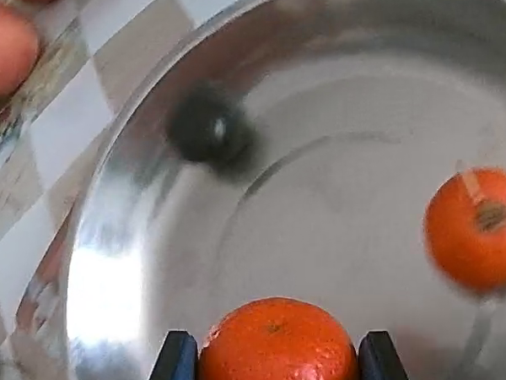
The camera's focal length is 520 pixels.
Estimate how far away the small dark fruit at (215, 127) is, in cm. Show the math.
Physical span ~ 3.3 cm
Edges: (190, 162), (236, 101)
Span in pixels = sqrt((236 - 190)**2 + (162 - 101)**2) = 76 px
Depth = focal length * physical span / span in pixels = 520 * 3.3 / 76 = 22.6 cm
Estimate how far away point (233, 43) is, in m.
0.213
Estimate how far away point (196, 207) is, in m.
0.229
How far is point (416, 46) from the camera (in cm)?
18.9
